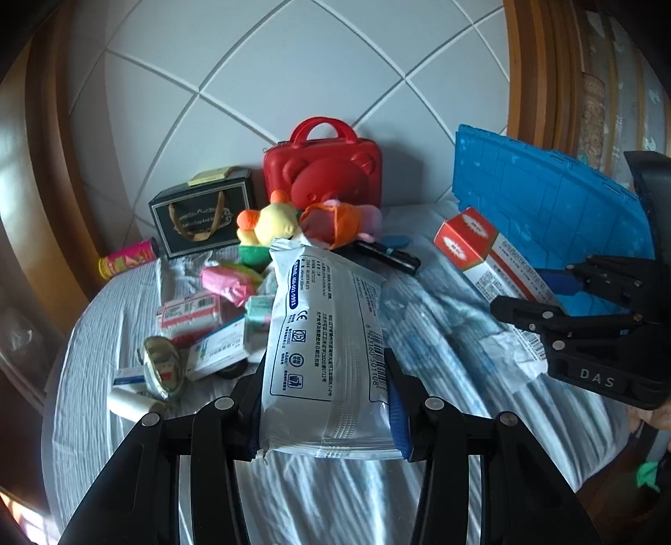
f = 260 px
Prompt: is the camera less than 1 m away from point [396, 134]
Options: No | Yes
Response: Yes

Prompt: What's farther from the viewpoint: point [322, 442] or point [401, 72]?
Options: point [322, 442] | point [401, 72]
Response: point [401, 72]

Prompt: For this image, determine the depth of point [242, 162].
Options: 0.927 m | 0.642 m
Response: 0.642 m

